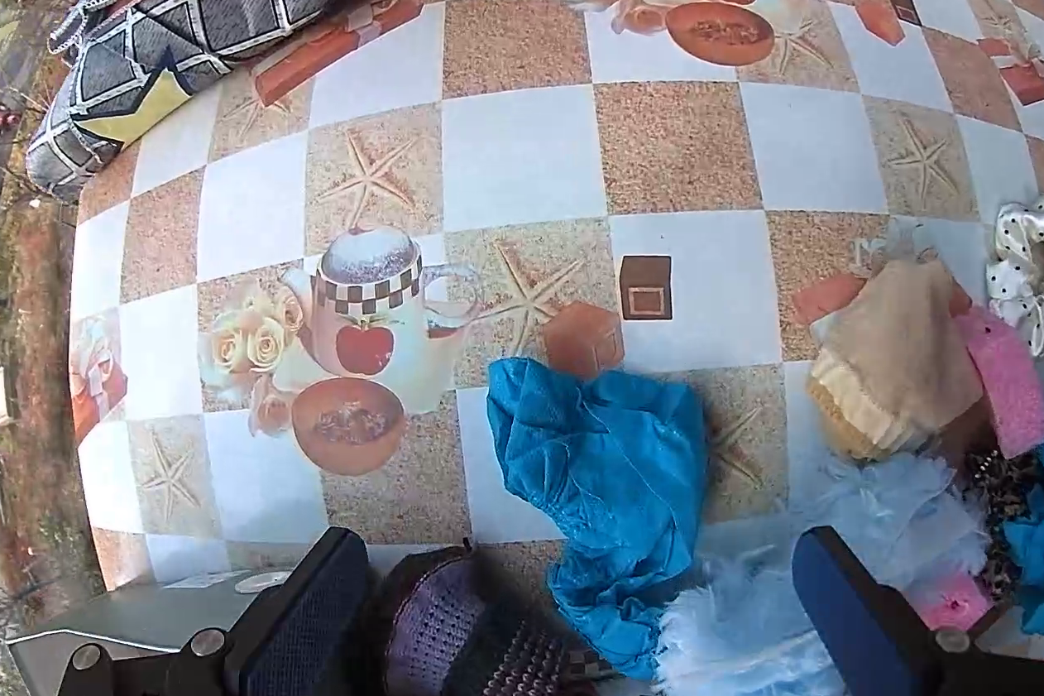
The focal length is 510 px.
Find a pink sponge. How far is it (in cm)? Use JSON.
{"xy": [1010, 378], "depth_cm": 13.4}
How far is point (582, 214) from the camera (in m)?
0.193
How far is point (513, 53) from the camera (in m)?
0.191
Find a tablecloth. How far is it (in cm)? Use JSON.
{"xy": [667, 155], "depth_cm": 19.3}
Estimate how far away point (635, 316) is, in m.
0.195
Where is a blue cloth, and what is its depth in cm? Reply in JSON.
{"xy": [609, 477], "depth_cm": 17.2}
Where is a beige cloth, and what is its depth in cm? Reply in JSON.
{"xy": [890, 362], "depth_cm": 15.0}
